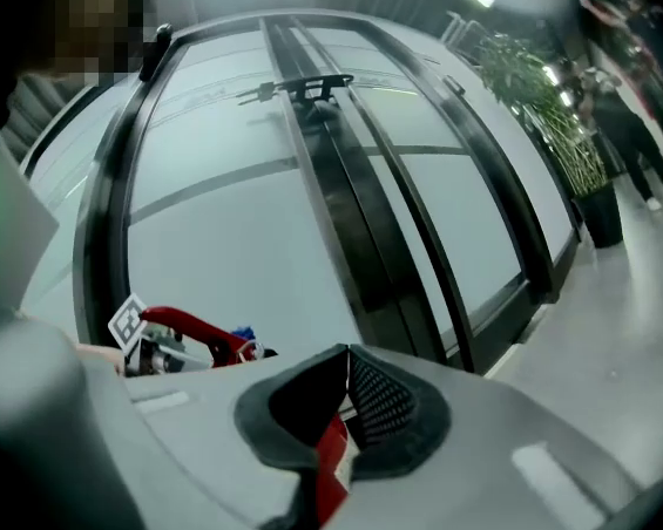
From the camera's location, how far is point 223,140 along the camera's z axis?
0.469 metres

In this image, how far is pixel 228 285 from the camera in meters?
0.399

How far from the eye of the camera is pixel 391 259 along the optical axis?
451mm

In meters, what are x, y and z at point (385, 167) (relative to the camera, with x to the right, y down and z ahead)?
(0.174, -0.324, 0.518)

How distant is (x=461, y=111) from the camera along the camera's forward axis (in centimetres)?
61.7

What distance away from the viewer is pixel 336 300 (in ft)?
1.401

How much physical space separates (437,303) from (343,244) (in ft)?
1.048

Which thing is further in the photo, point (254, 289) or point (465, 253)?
point (465, 253)

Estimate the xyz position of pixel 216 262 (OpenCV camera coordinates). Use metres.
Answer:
(-0.284, -0.005, 0.404)

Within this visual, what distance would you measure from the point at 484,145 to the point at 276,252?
3.564 feet

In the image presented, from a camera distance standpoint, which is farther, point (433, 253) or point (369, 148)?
point (369, 148)

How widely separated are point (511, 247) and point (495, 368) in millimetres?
523

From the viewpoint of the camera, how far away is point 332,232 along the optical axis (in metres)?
0.359

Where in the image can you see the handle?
[197, 330]

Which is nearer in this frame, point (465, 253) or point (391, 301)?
point (391, 301)

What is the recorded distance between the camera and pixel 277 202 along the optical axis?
1.482 ft

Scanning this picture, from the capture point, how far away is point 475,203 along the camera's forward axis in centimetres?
56.8

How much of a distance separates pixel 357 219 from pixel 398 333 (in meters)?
0.317
